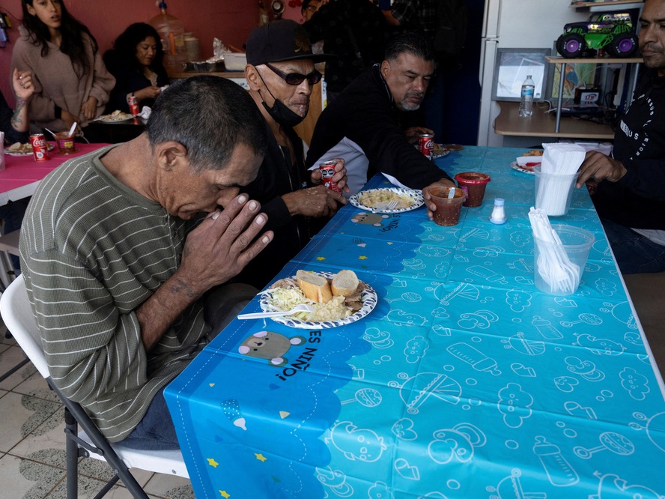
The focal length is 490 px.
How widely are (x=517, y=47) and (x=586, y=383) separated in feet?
12.2

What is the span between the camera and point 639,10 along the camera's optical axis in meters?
3.38

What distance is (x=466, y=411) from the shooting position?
0.90m

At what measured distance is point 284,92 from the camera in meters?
1.95

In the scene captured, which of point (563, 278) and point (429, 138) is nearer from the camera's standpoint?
point (563, 278)

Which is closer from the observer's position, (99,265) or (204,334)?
(99,265)

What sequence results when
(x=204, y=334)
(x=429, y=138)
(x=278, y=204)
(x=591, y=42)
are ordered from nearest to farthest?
1. (x=204, y=334)
2. (x=278, y=204)
3. (x=429, y=138)
4. (x=591, y=42)

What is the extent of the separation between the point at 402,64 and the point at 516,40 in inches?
79.0

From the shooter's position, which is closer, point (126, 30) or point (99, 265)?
point (99, 265)

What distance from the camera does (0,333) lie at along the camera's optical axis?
2775mm

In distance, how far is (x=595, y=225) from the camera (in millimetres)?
1726

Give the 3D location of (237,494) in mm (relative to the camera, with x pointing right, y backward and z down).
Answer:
(-206, -1051, 528)

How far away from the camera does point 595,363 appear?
39.8 inches

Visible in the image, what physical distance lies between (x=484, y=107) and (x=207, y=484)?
3896 mm

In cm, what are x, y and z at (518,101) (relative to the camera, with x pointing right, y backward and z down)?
(159, -418, -126)

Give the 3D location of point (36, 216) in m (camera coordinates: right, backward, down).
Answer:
(-0.66, -1.09, -0.07)

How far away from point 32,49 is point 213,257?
363 centimetres

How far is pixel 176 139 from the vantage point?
1.17m

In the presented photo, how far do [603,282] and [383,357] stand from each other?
703 millimetres

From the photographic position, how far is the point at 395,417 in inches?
34.8

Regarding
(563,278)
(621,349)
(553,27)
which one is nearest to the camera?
(621,349)

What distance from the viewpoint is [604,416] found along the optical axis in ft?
2.87

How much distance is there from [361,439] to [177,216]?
0.80 metres
